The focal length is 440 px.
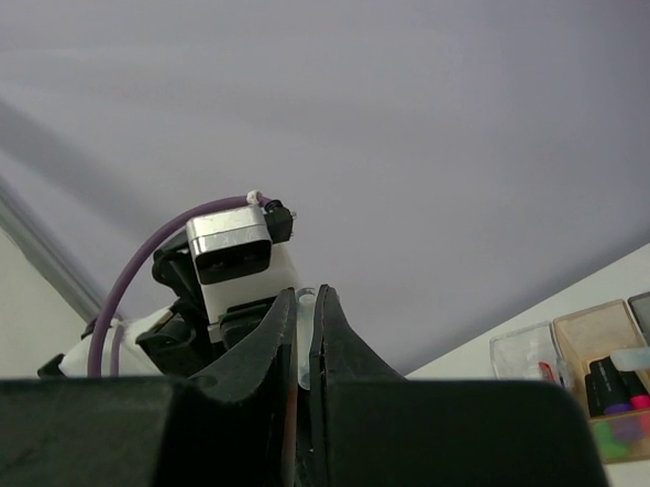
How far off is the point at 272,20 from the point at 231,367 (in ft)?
1.974

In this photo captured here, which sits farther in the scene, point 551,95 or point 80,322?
point 80,322

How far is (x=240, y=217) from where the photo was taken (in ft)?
0.765

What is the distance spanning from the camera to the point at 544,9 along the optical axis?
1.874ft

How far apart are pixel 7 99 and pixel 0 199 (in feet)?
0.479

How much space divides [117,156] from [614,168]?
2.416ft

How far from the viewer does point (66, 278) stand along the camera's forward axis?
26.48 inches

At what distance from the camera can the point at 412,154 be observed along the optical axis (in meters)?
0.639

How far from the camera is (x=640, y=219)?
2.127 feet

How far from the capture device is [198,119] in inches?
24.68

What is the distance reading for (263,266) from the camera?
0.249m

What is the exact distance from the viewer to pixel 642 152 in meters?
0.619

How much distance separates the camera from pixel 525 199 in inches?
25.60

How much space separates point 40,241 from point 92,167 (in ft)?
0.486

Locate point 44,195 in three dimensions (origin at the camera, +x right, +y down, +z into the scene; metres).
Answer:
(-0.439, -0.076, 0.674)

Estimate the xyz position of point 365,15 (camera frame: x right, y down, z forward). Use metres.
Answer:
(0.055, -0.307, 0.583)

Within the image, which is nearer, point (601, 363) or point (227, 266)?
point (227, 266)

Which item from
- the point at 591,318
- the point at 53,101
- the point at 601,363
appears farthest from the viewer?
the point at 53,101

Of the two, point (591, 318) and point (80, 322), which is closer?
point (591, 318)

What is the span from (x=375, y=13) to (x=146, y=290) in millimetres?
530

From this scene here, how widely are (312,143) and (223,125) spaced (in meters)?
0.131

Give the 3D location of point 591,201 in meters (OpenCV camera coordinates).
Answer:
(0.399, -0.063, 0.645)

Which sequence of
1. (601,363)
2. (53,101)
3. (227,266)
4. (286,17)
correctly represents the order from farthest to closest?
1. (53,101)
2. (286,17)
3. (601,363)
4. (227,266)
